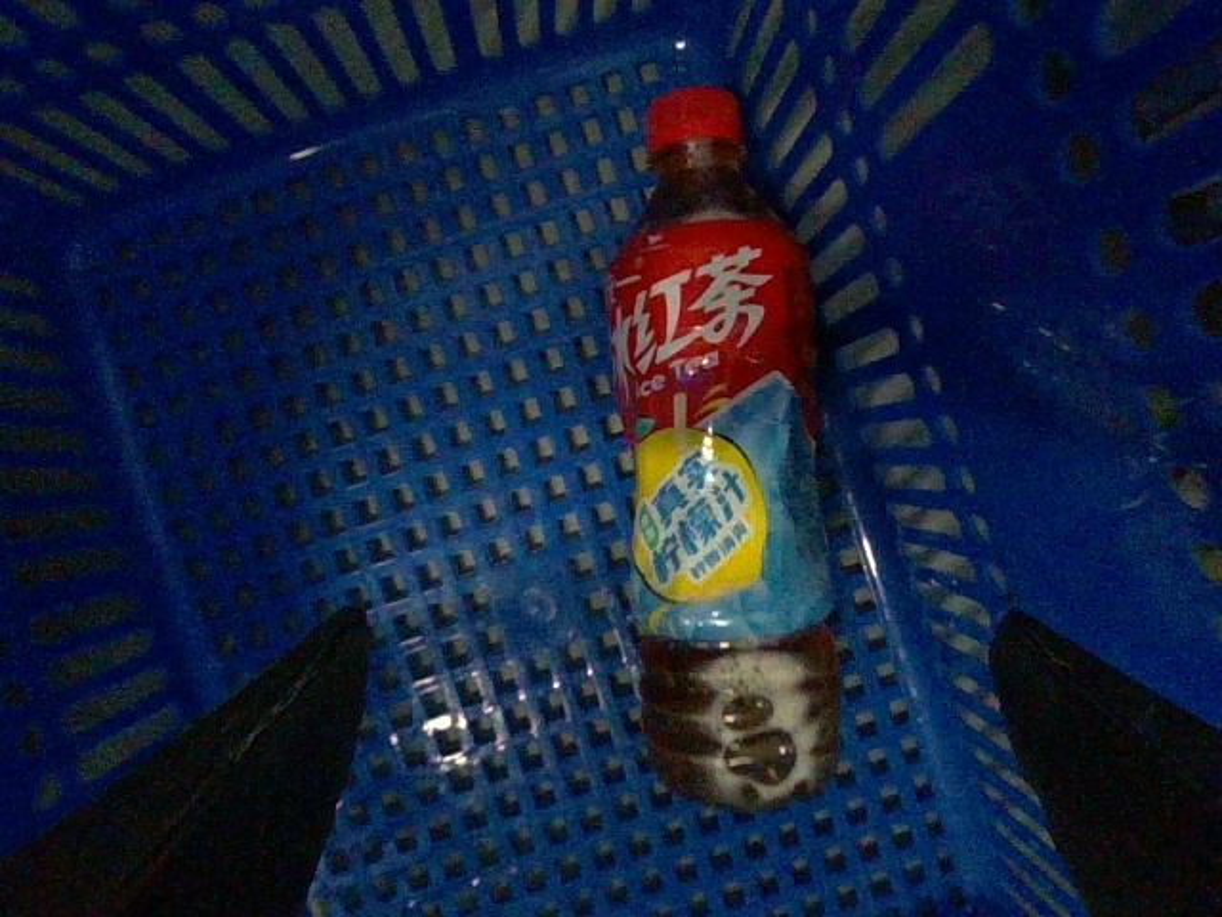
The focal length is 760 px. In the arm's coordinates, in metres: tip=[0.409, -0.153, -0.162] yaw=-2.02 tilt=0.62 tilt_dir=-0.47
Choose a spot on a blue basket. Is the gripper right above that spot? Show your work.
Blue basket: at (289, 342)
Where the gripper would land: (623, 579)
Offset right in the image ≈ -0.123 m
Offset up in the image ≈ 0.083 m
Image right, in the arm's axes = (cos(yaw), sin(yaw)) = (cos(-2.02), sin(-2.02)) = (-0.434, -0.901)
Image up, in the arm's axes = (-sin(yaw), cos(yaw)) = (0.901, -0.434)
Move = offset right * image right + offset up * image up = -0.123 * (-0.434, -0.901) + 0.083 * (0.901, -0.434) = (0.128, 0.075) m
Goal = tip + move = (0.409, -0.153) + (0.128, 0.075) = (0.537, -0.078) m
Distance to move = sqrt(0.128^2 + 0.075^2) = 0.148 m
Lined up (within 0.02 m)? 0.148 >= 0.02, so no
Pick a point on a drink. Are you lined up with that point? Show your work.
Drink: at (722, 438)
Where the gripper would land: (623, 579)
Offset right in the image ≈ 0.027 m
Offset up in the image ≈ 0.044 m
Image right, in the arm's axes = (cos(yaw), sin(yaw)) = (cos(-2.02), sin(-2.02)) = (-0.434, -0.901)
Image up, in the arm's axes = (-sin(yaw), cos(yaw)) = (0.901, -0.434)
Move = offset right * image right + offset up * image up = 0.027 * (-0.434, -0.901) + 0.044 * (0.901, -0.434) = (0.028, -0.043) m
Goal = tip + move = (0.409, -0.153) + (0.028, -0.043) = (0.437, -0.196) m
Distance to move = sqrt(0.028^2 + (-0.043)^2) = 0.051 m
Lined up (within 0.02 m)? 0.051 >= 0.02, so no
